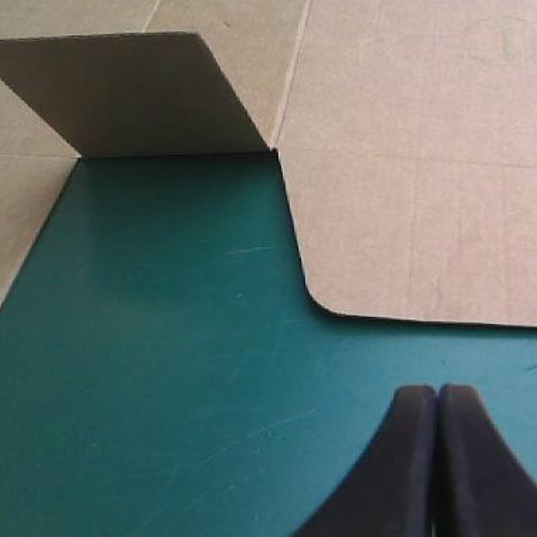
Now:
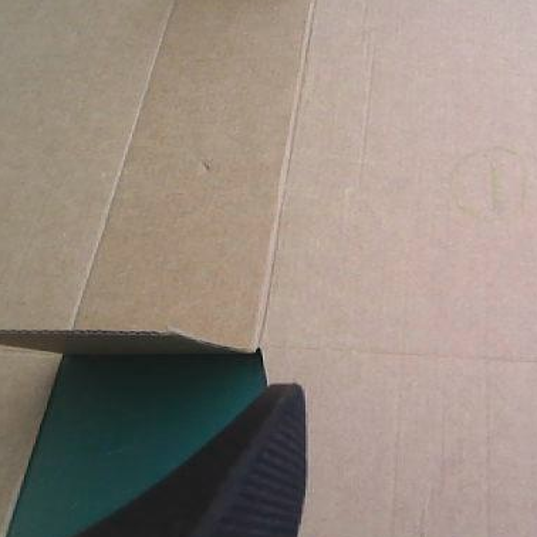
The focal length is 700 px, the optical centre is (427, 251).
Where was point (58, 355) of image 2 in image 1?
[74, 158]
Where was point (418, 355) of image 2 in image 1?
[433, 159]
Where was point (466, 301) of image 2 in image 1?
[480, 122]
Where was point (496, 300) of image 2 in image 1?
[509, 121]
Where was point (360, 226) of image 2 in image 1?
[375, 67]
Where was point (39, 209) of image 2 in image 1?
hidden
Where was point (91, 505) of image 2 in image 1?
[99, 268]
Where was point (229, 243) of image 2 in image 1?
[247, 76]
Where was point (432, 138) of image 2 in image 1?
[444, 9]
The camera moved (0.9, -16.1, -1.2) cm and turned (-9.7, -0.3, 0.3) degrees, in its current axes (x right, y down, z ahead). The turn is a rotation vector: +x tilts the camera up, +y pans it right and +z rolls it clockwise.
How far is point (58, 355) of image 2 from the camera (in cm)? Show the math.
Match in image 1: (74, 158)
Lens distortion: small
Without the rotation = (74, 158) rotated by (9.7, 0.3, -0.3) degrees = (65, 36)
Parallax in y = 36 - 355 = -319 px
Pixels from centre = 36 - 251 = -215 px
Depth = (focal length · move down - pixels from centre · move ahead) / parallax = (700 · (-16.1) - (-215) · (-1.2)) / (-319) = (-11270 - 258) / (-319) = -11528 / (-319) = 36.1 cm
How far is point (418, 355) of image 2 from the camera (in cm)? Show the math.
Match in image 1: (433, 159)
Lens distortion: small
Without the rotation = (433, 159) rotated by (9.7, 0.3, -0.3) degrees = (436, 34)
Parallax in y = 34 - 355 = -321 px
Pixels from centre = 34 - 251 = -217 px
Depth = (focal length · move down - pixels from centre · move ahead) / parallax = (700 · (-16.1) - (-217) · (-1.2)) / (-321) = (-11270 - 260.4) / (-321) = -11530.4 / (-321) = 35.9 cm
